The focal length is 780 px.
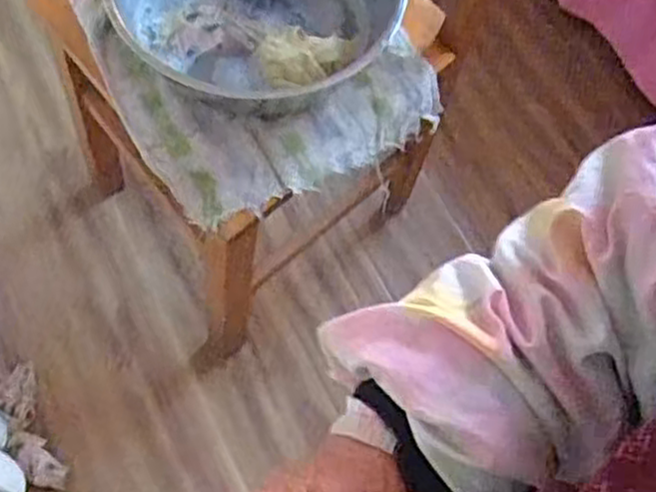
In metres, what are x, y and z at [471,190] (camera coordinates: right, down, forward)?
(0.268, -0.104, 1.464)

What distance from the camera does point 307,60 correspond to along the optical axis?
84.6cm

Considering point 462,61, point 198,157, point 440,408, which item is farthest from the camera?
point 462,61

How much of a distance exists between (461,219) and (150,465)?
0.654 m

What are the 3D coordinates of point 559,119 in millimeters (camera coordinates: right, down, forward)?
(409, -224, 1391)

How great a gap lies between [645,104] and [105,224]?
3.063ft

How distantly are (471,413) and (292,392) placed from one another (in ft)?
3.286

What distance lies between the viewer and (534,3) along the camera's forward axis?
56.39 inches

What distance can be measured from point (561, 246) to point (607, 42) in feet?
3.475

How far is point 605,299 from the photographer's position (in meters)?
0.289

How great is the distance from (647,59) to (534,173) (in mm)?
305

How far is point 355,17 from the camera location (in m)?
0.892

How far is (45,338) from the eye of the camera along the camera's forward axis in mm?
1210

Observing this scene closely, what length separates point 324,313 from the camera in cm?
120.1

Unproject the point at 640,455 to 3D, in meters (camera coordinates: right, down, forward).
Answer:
(0.088, 0.059, 0.223)

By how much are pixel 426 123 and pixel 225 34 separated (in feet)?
0.842

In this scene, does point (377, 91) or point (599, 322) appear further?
point (377, 91)

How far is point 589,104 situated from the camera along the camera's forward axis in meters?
1.350

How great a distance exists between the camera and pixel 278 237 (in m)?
1.211

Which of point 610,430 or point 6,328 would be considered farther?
point 6,328

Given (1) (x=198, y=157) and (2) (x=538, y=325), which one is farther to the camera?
(1) (x=198, y=157)

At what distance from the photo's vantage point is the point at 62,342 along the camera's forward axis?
1205 mm

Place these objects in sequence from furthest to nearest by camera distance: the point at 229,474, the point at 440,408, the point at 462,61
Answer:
the point at 462,61, the point at 229,474, the point at 440,408
